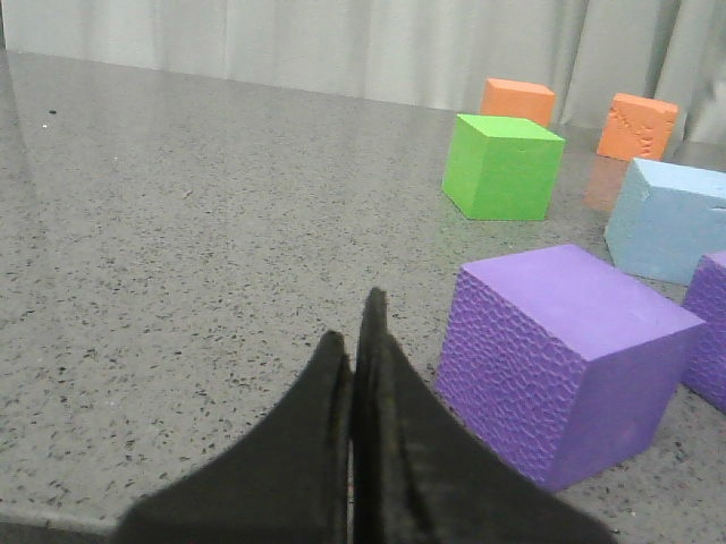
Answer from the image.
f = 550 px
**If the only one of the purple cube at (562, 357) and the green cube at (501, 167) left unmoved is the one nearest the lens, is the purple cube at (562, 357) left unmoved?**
yes

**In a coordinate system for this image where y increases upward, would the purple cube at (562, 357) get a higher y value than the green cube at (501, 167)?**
no

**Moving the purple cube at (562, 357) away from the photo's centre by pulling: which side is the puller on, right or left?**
right

